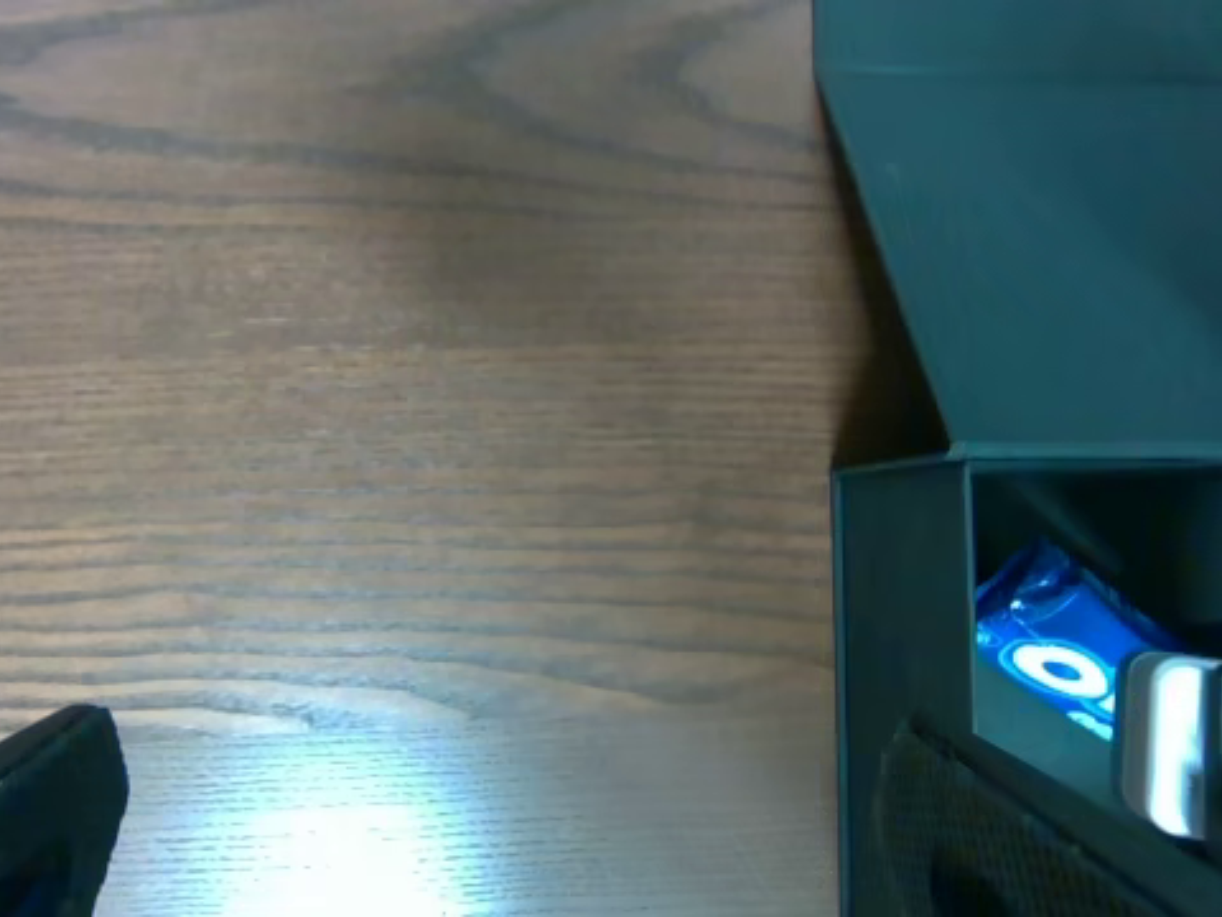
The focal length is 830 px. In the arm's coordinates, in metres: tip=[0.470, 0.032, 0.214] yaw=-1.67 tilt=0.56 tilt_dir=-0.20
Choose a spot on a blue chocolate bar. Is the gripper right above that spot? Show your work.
Blue chocolate bar: at (1062, 632)
Going straight down, the gripper lands at: (452, 604)
Offset right in the image ≈ 0.212 m
Offset up in the image ≈ -0.005 m
Image right, in the arm's axes = (cos(yaw), sin(yaw)) = (cos(-1.67), sin(-1.67)) = (-0.099, -0.995)
Image up, in the arm's axes = (-sin(yaw), cos(yaw)) = (0.995, -0.099)
Move = offset right × image right + offset up × image up = 0.212 × (-0.099, -0.995) + (-0.005) × (0.995, -0.099) = (-0.026, -0.210) m
New position = tip + move = (0.470, 0.032) + (-0.026, -0.210) = (0.444, -0.178) m
Distance to move = √((-0.026)² + (-0.210)²) = 0.212 m
Lined up (within 0.02 m)? 0.212 ≥ 0.02, so no
